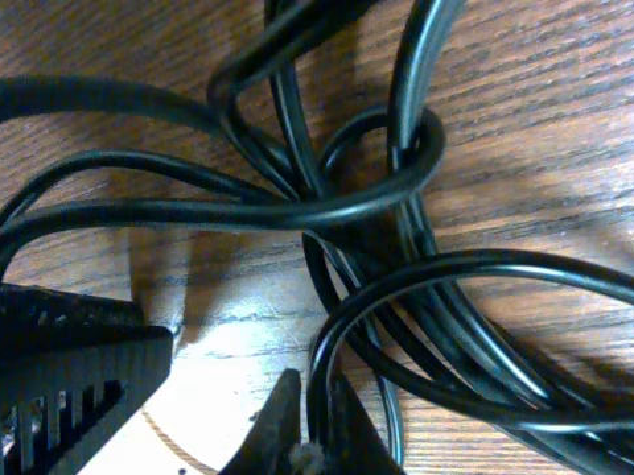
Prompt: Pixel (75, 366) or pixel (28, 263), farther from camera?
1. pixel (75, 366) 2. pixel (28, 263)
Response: 2. pixel (28, 263)

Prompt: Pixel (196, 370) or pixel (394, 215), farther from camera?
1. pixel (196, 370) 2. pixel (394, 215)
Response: 1. pixel (196, 370)

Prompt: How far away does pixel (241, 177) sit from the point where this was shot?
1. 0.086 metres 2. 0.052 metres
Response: 1. 0.086 metres

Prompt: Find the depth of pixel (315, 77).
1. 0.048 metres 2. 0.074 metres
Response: 2. 0.074 metres

